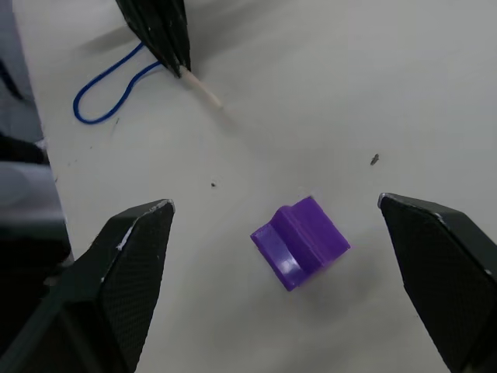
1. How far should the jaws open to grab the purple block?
About 3.1 centimeters
